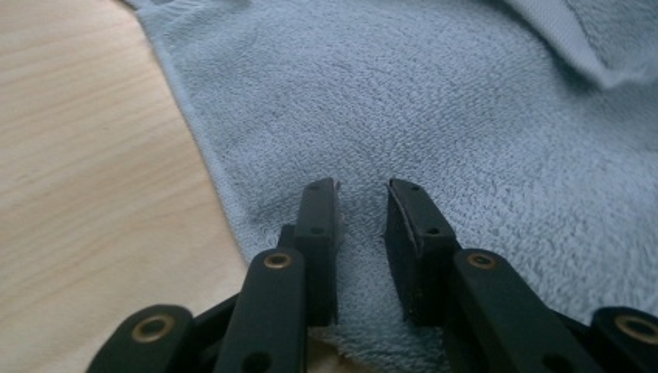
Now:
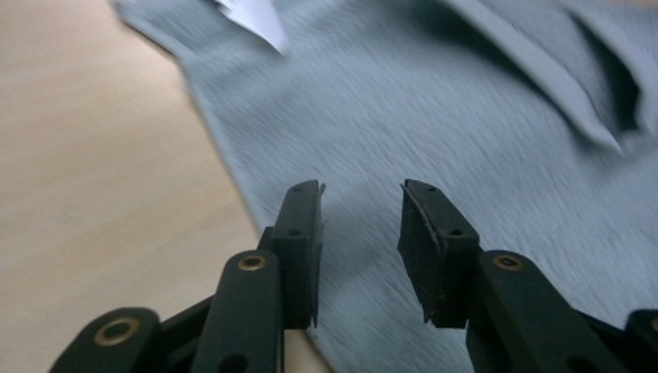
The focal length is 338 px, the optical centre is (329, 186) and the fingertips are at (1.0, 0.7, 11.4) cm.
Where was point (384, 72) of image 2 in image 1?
[349, 8]
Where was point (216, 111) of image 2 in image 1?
[177, 63]
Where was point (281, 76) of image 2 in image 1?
[240, 20]
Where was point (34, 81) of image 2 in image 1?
out of view
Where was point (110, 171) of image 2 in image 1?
[70, 131]
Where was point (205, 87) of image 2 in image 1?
[164, 39]
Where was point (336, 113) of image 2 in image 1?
[295, 53]
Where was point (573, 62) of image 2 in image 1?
out of view
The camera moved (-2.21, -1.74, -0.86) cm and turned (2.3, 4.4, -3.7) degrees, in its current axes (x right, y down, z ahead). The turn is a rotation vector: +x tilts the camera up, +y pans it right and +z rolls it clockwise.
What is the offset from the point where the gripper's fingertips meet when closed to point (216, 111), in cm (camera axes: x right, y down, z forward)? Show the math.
Match in image 1: (177, 63)
Lens distortion: small
Without the rotation = (177, 63) rotated by (-2.3, -4.4, 3.7) degrees = (155, 63)
Parallax in x = 155 − 216 = -61 px
Pixels from centre = 155 − 329 = -174 px
Depth = (focal length × move right − pixels from centre × move ahead) ÷ parallax = (338 × (-2.21) − (-174) × (-0.86)) ÷ (-61) = (-746.98 − 149.64) ÷ (-61) = -896.62 ÷ (-61) = 14.7 cm
Right of the camera = (x − centre x) × depth ÷ focal length = (216 − 329) × 14.7 ÷ 338 = -4.9 cm
Down from the camera = (y − centre y) × depth ÷ focal length = (111 − 186) × 14.7 ÷ 338 = -3.3 cm
From the fingertips = (right, down, depth) − fingertips = (-4.9, -3.3, 14.7) − (1.0, 0.7, 11.4) = (-5.9, -4.0, 3.3) cm
Would the fingertips close on that exact spot? no
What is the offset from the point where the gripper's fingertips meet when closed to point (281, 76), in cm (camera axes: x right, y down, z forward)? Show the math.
Match in image 1: (240, 20)
Lens distortion: small
Without the rotation = (240, 20) rotated by (-2.3, -4.4, 3.7) degrees = (224, 27)
Parallax in x = 224 − 281 = -57 px
Pixels from centre = 224 − 329 = -105 px
Depth = (focal length × move right − pixels from centre × move ahead) ÷ parallax = (338 × (-2.21) − (-105) × (-0.86)) ÷ (-57) = (-746.98 − 90.3) ÷ (-57) = -837.28 ÷ (-57) = 14.7 cm
Right of the camera = (x − centre x) × depth ÷ focal length = (281 − 329) × 14.7 ÷ 338 = -2.1 cm
Down from the camera = (y − centre y) × depth ÷ focal length = (76 − 186) × 14.7 ÷ 338 = -4.8 cm
From the fingertips = (right, down, depth) − fingertips = (-2.1, -4.8, 14.7) − (1.0, 0.7, 11.4) = (-3.1, -5.5, 3.3) cm
Would the fingertips close on that exact spot? no
